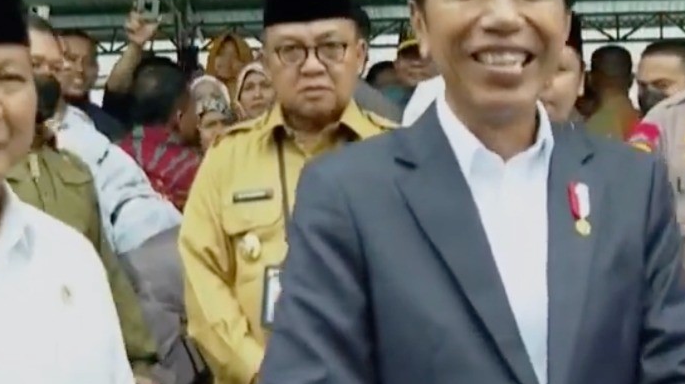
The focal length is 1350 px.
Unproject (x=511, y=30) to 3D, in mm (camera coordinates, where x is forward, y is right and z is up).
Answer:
(1702, 213, 204)

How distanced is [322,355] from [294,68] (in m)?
1.55

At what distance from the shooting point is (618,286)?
5.55 feet

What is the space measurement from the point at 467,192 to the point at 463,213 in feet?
0.13

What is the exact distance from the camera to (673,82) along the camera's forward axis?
478 centimetres

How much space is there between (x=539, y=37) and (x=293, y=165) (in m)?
1.44

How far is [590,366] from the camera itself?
1.64 m

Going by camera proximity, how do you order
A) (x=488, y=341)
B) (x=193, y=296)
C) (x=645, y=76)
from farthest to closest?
(x=645, y=76) → (x=193, y=296) → (x=488, y=341)

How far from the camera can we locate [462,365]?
1.61 meters

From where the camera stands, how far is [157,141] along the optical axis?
466 centimetres

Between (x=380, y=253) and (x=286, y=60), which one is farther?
(x=286, y=60)

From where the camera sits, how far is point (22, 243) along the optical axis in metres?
1.93

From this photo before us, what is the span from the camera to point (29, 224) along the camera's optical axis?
194 cm

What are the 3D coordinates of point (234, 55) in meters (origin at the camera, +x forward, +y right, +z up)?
(5.84, -0.45, 0.58)

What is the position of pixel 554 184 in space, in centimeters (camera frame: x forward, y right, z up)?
(175, 28, 1)

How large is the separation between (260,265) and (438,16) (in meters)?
1.36

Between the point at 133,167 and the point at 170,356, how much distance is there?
1.75 feet

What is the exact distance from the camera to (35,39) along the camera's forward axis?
3.88 meters

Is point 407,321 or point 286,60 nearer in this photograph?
point 407,321

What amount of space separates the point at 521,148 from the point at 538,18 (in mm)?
182

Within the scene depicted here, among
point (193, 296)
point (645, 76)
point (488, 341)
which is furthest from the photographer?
point (645, 76)

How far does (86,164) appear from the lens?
343 cm
